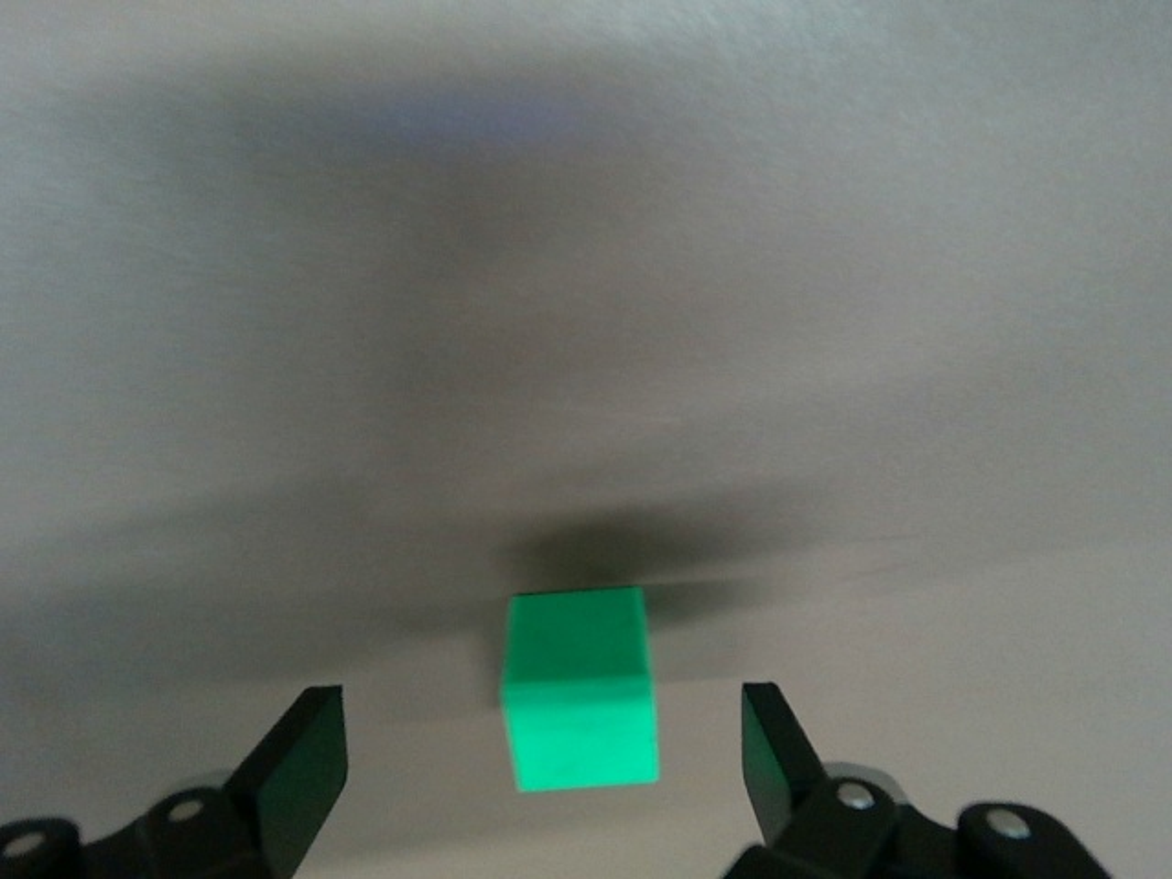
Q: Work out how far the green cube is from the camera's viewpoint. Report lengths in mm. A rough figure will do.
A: Roughly 167 mm.
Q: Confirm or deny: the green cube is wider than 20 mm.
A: Yes
